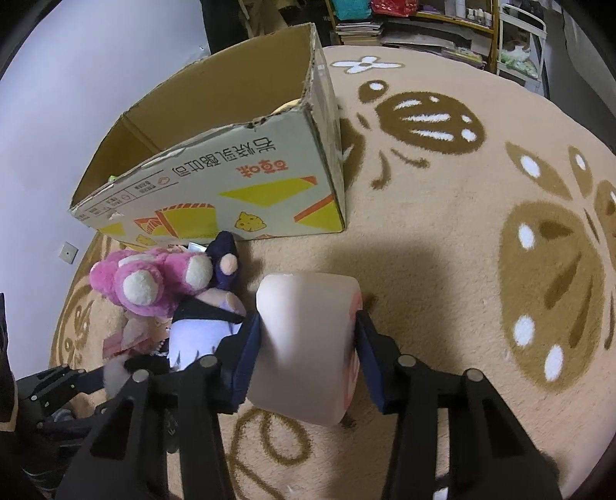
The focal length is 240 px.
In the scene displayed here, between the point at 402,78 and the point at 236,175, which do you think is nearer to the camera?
the point at 236,175

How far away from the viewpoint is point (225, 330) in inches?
4.79

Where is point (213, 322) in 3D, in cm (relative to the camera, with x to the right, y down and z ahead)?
(-5.3, 3.8, 12.4)

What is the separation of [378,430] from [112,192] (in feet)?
0.76

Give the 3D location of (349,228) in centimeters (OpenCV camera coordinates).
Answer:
(3.1, -2.0, 17.2)

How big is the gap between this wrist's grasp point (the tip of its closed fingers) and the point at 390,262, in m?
0.07

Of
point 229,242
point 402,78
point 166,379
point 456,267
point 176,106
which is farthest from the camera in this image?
point 402,78

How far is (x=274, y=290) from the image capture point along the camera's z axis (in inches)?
4.35

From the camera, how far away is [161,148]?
25.3 centimetres

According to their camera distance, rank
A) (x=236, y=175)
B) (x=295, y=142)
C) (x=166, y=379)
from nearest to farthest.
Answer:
1. (x=166, y=379)
2. (x=295, y=142)
3. (x=236, y=175)

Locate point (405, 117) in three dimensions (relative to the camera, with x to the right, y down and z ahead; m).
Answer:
(0.101, -0.142, 0.199)

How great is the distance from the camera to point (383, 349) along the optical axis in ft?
0.27

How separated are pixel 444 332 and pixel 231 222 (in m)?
0.16

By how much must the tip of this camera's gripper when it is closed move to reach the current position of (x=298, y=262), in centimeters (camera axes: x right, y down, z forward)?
(-0.7, -3.1, 4.4)

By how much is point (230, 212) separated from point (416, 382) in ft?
0.46

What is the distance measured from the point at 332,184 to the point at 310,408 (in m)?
0.11

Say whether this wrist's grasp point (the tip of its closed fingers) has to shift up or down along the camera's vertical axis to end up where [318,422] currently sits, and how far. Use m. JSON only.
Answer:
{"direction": "down", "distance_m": 0.044}

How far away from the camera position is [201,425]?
45 mm

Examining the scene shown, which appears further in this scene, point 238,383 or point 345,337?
point 345,337

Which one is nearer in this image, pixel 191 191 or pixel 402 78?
pixel 191 191

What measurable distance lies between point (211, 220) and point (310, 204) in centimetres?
7.3

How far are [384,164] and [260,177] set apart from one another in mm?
121

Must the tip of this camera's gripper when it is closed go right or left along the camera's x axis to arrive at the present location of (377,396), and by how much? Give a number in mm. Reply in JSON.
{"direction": "right", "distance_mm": 22}

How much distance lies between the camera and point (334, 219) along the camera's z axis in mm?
155

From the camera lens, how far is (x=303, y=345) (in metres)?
0.10

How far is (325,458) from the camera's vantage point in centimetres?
11.4

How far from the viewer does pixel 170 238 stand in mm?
188
